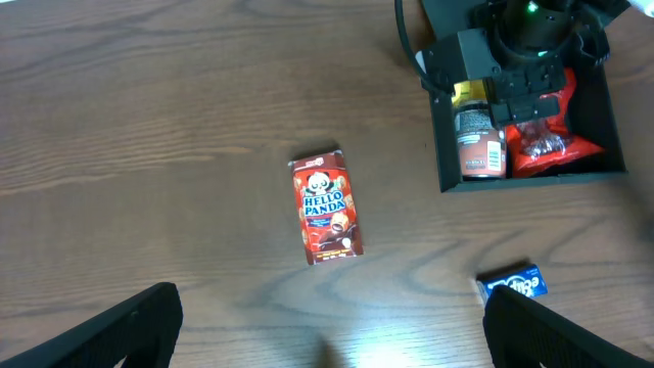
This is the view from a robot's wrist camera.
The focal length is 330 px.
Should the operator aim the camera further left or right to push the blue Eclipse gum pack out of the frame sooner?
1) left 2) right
1
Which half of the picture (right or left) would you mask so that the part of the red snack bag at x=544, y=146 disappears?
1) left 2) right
2
